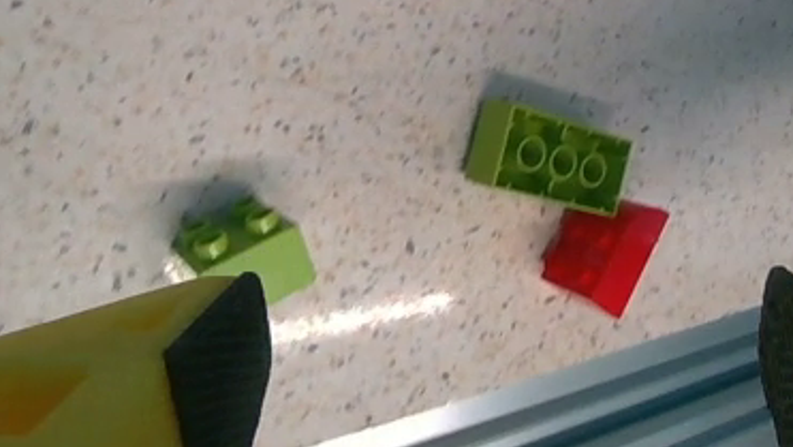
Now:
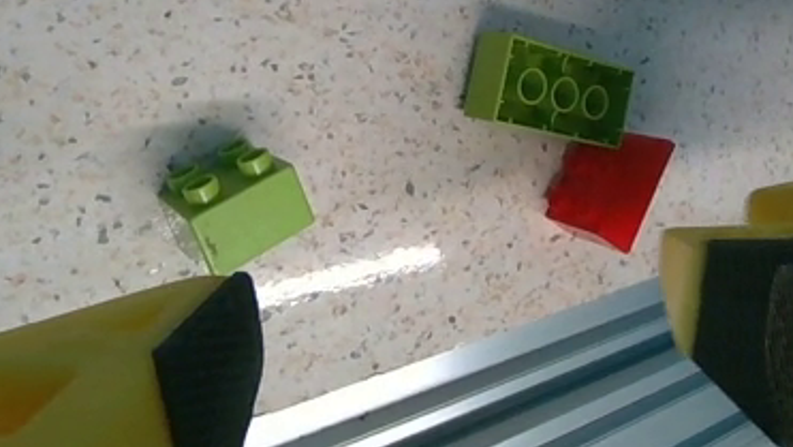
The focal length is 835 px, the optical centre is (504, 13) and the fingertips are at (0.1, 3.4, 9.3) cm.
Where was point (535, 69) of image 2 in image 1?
[535, 137]
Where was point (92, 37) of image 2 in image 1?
[119, 96]
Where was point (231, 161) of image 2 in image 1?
[241, 218]
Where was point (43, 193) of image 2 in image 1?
[65, 241]
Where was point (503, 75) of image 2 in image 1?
[504, 142]
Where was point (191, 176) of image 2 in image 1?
[202, 230]
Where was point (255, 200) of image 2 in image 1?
[261, 256]
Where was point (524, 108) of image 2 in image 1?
[523, 173]
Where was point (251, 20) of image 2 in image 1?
[266, 83]
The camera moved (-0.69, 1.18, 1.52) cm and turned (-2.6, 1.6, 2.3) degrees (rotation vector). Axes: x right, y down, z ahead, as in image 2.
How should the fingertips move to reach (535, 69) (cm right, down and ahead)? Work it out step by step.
In image 1: (535, 137)
Lens distortion: small
Corrected for the turn = (535, 137) rotated by (2.6, -1.6, -2.3) degrees = (516, 98)
Shift in y = 98 − 69 = 29 px
Pixels from centre = 98 − 13 = 85 px
Depth = (focal length × move down − pixels from centre × move ahead) ÷ shift = (835 × 1.18 − 85 × 1.52) ÷ 29 = (985.3 − 129.2) ÷ 29 = 856.1 ÷ 29 = 29.5 cm
Right of the camera = (x − centre x) × depth ÷ focal length = (535 − 504) × 29.5 ÷ 835 = 1.1 cm
Down from the camera = (y − centre y) × depth ÷ focal length = (69 − 13) × 29.5 ÷ 835 = 2.0 cm
Offset = (right, down, depth) − fingertips = (1.1, 2.0, 29.5) − (0.1, 3.4, 9.3) = (1.0, -1.4, 20.2) cm
Between the fingers? no
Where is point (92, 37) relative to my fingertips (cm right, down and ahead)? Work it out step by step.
In image 1: (119, 96)
Lens distortion: small
Corrected for the turn = (119, 96) rotated by (2.6, -1.6, -2.3) degrees = (95, 75)
Shift in y = 75 − 37 = 38 px
Pixels from centre = 75 − 13 = 62 px
Depth = (focal length × move down − pixels from centre × move ahead) ÷ shift = (835 × 1.18 − 62 × 1.52) ÷ 38 = (985.3 − 94.24) ÷ 38 = 891.06 ÷ 38 = 23.4 cm
Right of the camera = (x − centre x) × depth ÷ focal length = (92 − 504) × 23.4 ÷ 835 = -11.5 cm
Down from the camera = (y − centre y) × depth ÷ focal length = (37 − 13) × 23.4 ÷ 835 = 0.7 cm
Offset = (right, down, depth) − fingertips = (-11.5, 0.7, 23.4) − (0.1, 3.4, 9.3) = (-11.6, -2.7, 14.1) cm
Between the fingers? no
